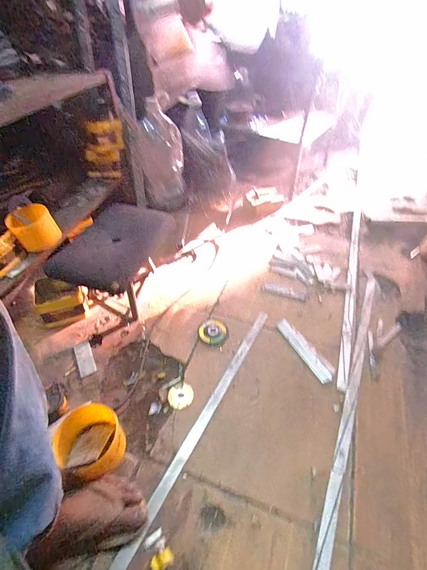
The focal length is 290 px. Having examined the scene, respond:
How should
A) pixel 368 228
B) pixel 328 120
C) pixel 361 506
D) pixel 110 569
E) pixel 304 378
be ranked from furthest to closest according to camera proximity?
1. pixel 328 120
2. pixel 368 228
3. pixel 304 378
4. pixel 361 506
5. pixel 110 569

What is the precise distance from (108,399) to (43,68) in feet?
3.38

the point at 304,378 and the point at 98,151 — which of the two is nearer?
the point at 304,378

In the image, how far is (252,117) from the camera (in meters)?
1.21

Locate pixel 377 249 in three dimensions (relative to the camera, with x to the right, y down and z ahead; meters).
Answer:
(0.560, -0.121, 1.003)

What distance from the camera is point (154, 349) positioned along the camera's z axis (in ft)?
2.48

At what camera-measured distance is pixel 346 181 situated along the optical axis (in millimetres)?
1271

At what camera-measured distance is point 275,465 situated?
1.883ft

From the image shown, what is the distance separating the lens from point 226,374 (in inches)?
27.65

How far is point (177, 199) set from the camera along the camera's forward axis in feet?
3.83

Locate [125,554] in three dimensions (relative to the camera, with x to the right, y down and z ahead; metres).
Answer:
(-0.142, 0.437, 0.477)

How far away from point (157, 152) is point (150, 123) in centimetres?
9.9

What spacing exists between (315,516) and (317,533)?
0.075 feet

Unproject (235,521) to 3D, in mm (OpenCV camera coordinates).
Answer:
(38, 414, 515)

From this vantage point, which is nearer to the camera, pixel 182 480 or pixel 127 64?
pixel 182 480

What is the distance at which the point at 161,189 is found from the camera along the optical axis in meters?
1.12

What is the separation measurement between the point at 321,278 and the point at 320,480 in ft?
1.81

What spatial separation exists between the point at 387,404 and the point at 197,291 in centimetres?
55.4

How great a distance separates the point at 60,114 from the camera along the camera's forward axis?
2.709 feet

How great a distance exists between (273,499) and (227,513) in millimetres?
88

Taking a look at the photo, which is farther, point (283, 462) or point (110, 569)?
point (283, 462)

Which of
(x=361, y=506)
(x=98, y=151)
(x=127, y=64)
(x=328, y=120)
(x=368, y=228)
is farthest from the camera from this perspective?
(x=328, y=120)

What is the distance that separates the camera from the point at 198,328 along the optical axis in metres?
0.79
